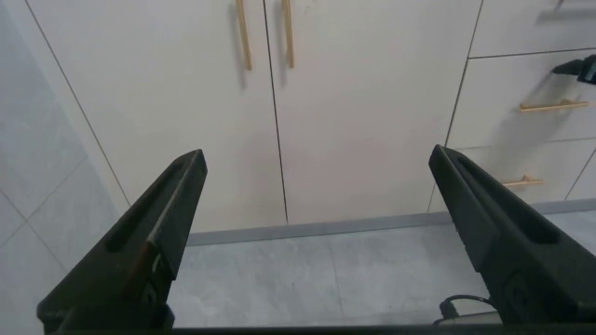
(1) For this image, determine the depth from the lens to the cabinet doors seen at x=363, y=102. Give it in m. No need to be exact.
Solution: 0.67m
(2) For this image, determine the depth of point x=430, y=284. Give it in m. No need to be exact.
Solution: 0.85m
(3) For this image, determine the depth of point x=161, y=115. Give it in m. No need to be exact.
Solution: 0.64m
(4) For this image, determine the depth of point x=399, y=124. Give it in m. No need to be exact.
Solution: 0.71m
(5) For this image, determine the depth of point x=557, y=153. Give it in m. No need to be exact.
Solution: 0.80m
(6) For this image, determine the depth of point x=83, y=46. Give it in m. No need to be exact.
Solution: 0.55m
